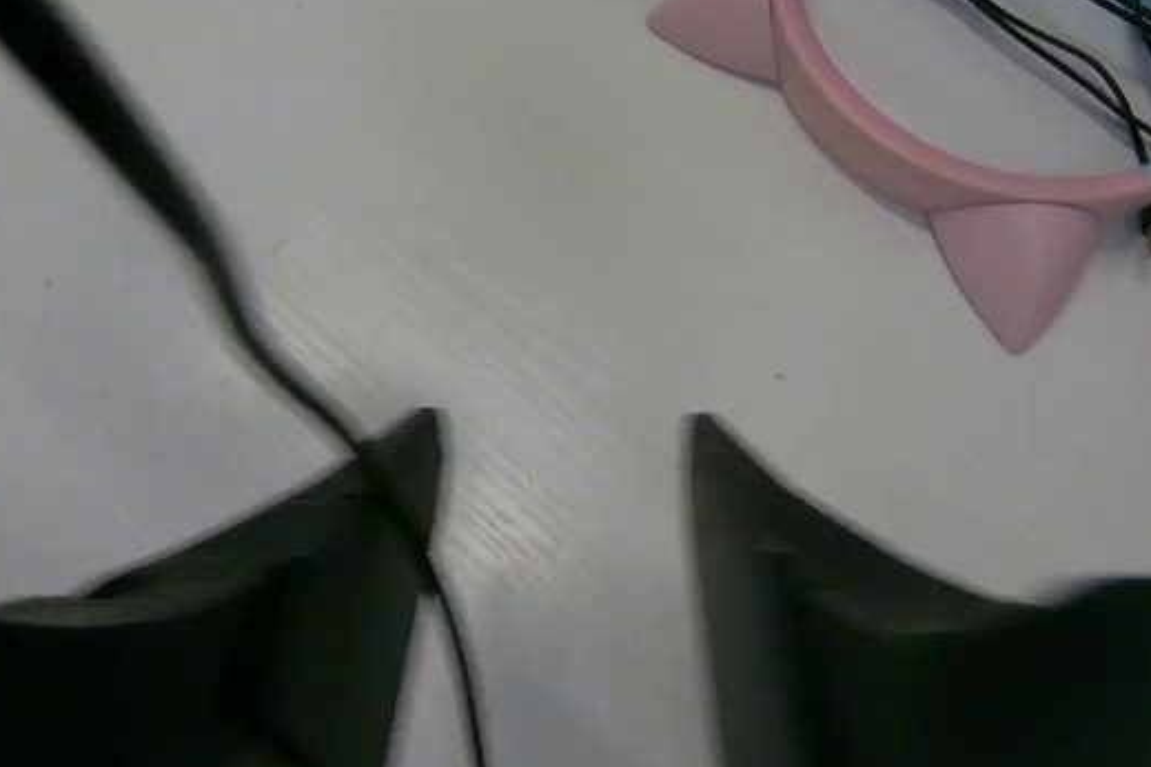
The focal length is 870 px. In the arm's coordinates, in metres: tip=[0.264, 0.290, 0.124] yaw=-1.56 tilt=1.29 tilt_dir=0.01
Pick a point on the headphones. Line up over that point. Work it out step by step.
Headphones: pixel (1014, 233)
Going straight down, the gripper lands at: (576, 543)
Offset right in the picture ≈ 0.133 m
Offset up in the picture ≈ 0.091 m
Picture right, in the arm's axes = (cos(yaw), sin(yaw)) = (cos(-1.56), sin(-1.56)) = (0.011, -1.000)
Picture up, in the arm's axes = (-sin(yaw), cos(yaw)) = (1.000, 0.011)
Move = offset right × picture right + offset up × picture up = 0.133 × (0.011, -1.000) + 0.091 × (1.000, 0.011) = (0.092, -0.132) m
Target = tip + move = (0.264, 0.290) + (0.092, -0.132) = (0.356, 0.158) m
Length of the move = √(0.092² + (-0.132)²) = 0.161 m
Lined up to begin with (within 0.02 m)? 0.161 ≥ 0.02, so no
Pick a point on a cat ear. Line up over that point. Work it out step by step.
Cat ear: pixel (715, 18)
Going straight down, the gripper lands at: (576, 543)
Offset right in the picture ≈ 0.046 m
Offset up in the picture ≈ 0.176 m
Picture right, in the arm's axes = (cos(yaw), sin(yaw)) = (cos(-1.56), sin(-1.56)) = (0.011, -1.000)
Picture up, in the arm's axes = (-sin(yaw), cos(yaw)) = (1.000, 0.011)
Move = offset right × picture right + offset up × picture up = 0.046 × (0.011, -1.000) + 0.176 × (1.000, 0.011) = (0.177, -0.044) m
Target = tip + move = (0.264, 0.290) + (0.177, -0.044) = (0.441, 0.246) m
Length of the move = √(0.177² + (-0.044)²) = 0.182 m
Lined up to begin with (within 0.02 m)? 0.182 ≥ 0.02, so no
